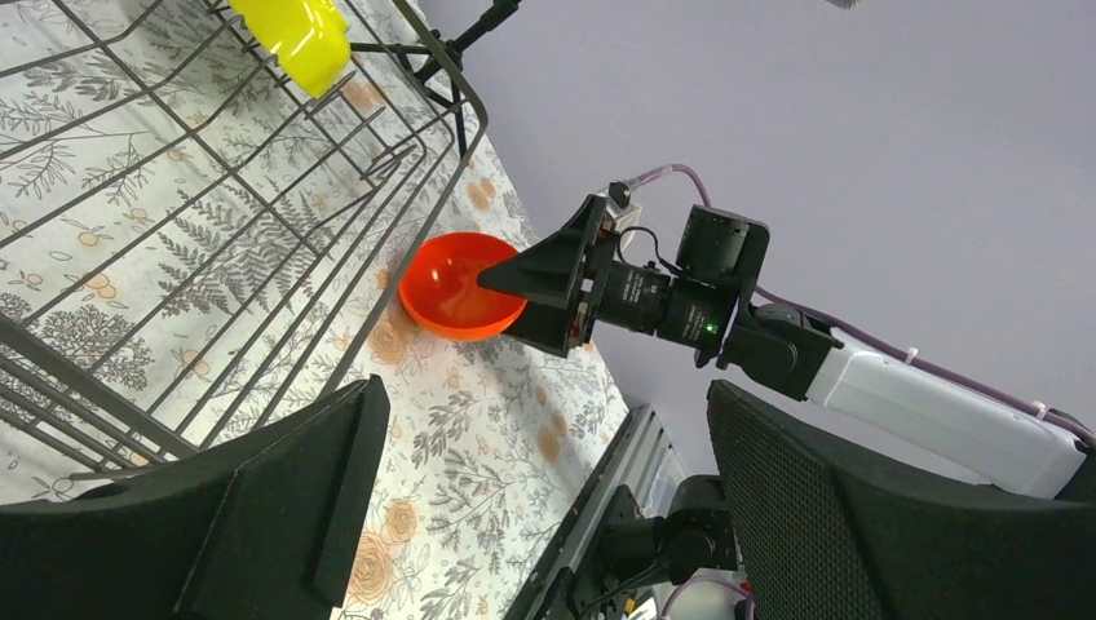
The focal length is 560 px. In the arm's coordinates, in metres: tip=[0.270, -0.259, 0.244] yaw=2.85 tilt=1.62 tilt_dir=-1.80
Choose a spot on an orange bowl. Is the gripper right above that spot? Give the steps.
Orange bowl: at (465, 313)
Where the gripper would land: (131, 572)
Gap right in the image ≈ 0.133 m
Gap up in the image ≈ 0.245 m
Image right, in the arm's axes = (cos(yaw), sin(yaw)) = (cos(2.85), sin(2.85)) = (-0.958, 0.287)
Image up, in the arm's axes = (-sin(yaw), cos(yaw)) = (-0.287, -0.958)
Move = gap right * image right + gap up * image up = 0.133 * (-0.958, 0.287) + 0.245 * (-0.287, -0.958) = (-0.198, -0.197) m
New position = tip + move = (0.270, -0.259) + (-0.198, -0.197) = (0.072, -0.456) m
Distance to move = sqrt((-0.198)^2 + (-0.197)^2) = 0.279 m
Lined up (within 0.02 m)? 0.279 >= 0.02, so no
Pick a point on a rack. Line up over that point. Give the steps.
Rack: at (215, 200)
Where the gripper would land: (131, 572)
Gap right in the image ≈ -0.061 m (measured in the arm's xy plane; from this camera angle, the point appears right of the landing spot)
Gap up in the image ≈ 0.219 m
Image right, in the arm's axes = (cos(yaw), sin(yaw)) = (cos(2.85), sin(2.85)) = (-0.958, 0.287)
Image up, in the arm's axes = (-sin(yaw), cos(yaw)) = (-0.287, -0.958)
Move = gap right * image right + gap up * image up = -0.061 * (-0.958, 0.287) + 0.219 * (-0.287, -0.958) = (-0.004, -0.227) m
New position = tip + move = (0.270, -0.259) + (-0.004, -0.227) = (0.266, -0.486) m
Distance to move = sqrt((-0.004)^2 + (-0.227)^2) = 0.227 m
Lined up before moving (within 0.02 m)? 0.227 >= 0.02, so no
